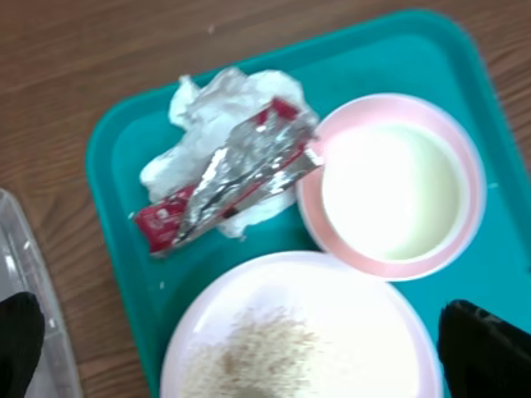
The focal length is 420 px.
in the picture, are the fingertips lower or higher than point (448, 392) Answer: higher
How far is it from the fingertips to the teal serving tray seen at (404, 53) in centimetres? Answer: 29.2
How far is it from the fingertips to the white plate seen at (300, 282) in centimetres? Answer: 20.9
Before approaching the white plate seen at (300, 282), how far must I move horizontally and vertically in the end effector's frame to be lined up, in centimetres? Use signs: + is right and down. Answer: (4.0, 13.0)
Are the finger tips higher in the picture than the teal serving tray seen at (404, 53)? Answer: no
